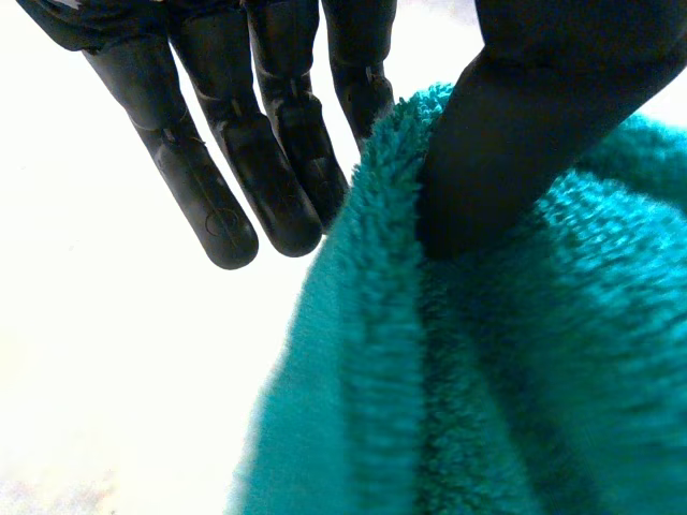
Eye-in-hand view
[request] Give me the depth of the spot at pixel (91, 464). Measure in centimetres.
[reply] 49.8 centimetres
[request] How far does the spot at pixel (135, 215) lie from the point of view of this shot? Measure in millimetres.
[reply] 643 millimetres
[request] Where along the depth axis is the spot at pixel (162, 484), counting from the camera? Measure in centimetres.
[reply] 51.1 centimetres
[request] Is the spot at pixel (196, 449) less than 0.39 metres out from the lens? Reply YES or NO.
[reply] NO
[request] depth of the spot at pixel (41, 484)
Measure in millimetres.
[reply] 476 millimetres
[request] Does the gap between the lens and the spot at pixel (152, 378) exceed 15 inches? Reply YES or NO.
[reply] YES
